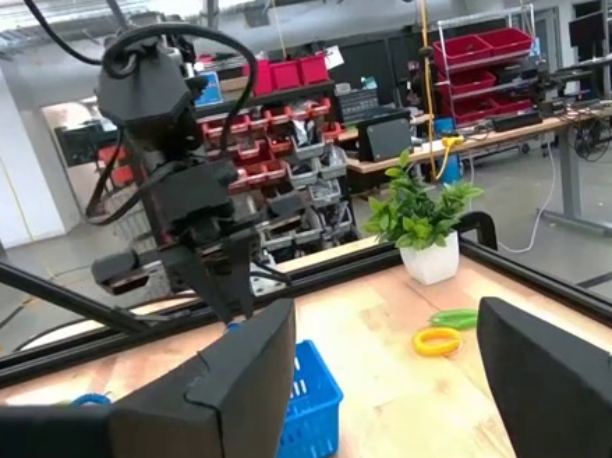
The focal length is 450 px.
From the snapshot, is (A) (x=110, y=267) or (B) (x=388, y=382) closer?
(A) (x=110, y=267)

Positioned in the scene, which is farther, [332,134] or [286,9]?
[286,9]

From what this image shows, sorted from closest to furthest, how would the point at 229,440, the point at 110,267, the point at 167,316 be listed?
the point at 229,440 < the point at 110,267 < the point at 167,316

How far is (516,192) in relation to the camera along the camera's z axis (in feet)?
12.514

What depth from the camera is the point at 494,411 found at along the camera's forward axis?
0.361m

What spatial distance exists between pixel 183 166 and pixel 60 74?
5.514 metres

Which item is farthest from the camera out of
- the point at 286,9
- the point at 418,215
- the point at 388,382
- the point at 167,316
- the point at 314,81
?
the point at 286,9

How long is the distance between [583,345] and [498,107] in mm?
5396

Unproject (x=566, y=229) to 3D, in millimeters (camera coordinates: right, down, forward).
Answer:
(1724, -1, 2823)

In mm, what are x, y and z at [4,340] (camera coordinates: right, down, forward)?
(-2007, 748, 3121)

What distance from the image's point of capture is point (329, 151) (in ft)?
7.592

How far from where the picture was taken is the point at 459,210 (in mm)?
600

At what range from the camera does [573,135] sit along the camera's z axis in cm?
271.7

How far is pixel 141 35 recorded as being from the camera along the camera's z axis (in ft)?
1.067

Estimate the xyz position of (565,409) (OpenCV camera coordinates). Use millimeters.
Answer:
(41, 28, 66)

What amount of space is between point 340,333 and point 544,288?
9.95 inches

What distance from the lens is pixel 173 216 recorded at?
1.187 ft

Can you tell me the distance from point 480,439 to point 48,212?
561.5 centimetres

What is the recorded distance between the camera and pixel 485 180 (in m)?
4.451

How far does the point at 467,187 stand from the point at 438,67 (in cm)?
486.8

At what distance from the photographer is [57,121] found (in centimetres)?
515.0

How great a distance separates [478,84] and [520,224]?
248.8 cm

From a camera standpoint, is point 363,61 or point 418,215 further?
point 363,61
